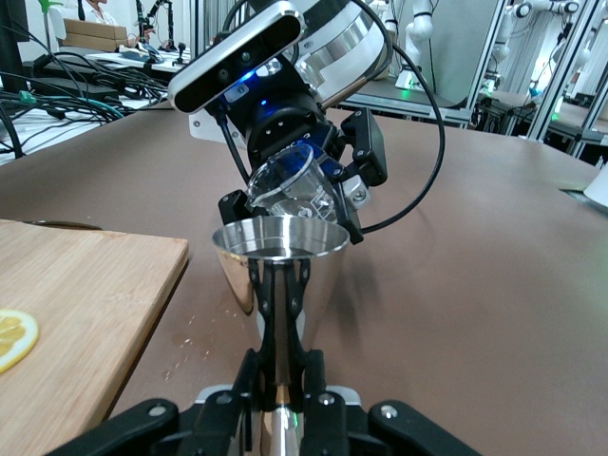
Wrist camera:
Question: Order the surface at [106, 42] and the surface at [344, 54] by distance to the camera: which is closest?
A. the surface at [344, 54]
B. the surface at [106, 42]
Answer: A

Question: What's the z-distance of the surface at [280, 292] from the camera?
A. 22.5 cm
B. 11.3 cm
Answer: B

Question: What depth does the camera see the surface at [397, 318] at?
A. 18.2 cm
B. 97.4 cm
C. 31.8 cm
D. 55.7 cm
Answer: C

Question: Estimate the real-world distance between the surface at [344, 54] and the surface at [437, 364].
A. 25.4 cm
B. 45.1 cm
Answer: A

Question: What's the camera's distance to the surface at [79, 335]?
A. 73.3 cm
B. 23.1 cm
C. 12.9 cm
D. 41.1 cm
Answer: B

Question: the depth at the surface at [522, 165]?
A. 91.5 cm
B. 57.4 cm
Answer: A

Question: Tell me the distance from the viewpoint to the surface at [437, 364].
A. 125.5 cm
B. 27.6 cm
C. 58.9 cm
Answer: B

